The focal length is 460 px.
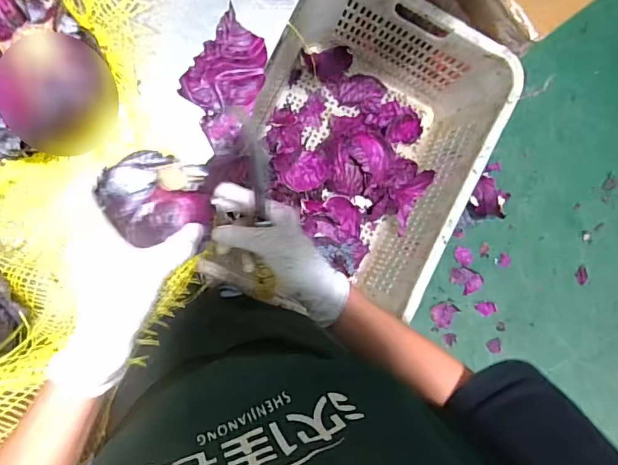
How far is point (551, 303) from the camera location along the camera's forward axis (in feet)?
4.410

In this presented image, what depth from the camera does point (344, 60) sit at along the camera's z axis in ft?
3.300

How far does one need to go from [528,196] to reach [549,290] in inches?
10.75

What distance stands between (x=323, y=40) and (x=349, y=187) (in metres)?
0.318

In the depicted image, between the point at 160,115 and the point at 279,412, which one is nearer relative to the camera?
the point at 279,412

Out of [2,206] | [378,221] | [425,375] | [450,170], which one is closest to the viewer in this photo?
[425,375]

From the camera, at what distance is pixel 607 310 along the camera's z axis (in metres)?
1.363

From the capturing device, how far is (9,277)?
0.460 meters

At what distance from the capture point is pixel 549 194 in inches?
53.56

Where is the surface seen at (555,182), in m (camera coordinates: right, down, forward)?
(0.713, -0.145, 1.363)

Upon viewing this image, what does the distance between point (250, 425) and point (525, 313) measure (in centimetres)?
123.4

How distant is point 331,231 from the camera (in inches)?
40.03

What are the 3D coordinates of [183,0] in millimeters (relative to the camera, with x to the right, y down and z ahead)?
(-146, -268, 519)

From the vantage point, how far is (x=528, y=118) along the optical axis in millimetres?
1346

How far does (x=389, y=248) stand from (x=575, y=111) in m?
0.815

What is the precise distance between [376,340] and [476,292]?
1.007 meters

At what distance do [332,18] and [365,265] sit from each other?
0.521 m

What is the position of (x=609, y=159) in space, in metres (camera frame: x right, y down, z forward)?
(0.867, -0.213, 1.368)

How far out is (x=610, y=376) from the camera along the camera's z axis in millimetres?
1423

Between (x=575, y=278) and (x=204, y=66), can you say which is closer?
(x=204, y=66)

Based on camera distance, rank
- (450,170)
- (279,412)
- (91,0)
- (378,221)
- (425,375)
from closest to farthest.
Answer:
(279,412), (425,375), (91,0), (450,170), (378,221)

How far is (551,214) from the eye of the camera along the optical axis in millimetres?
1354

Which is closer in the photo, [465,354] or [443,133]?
[443,133]
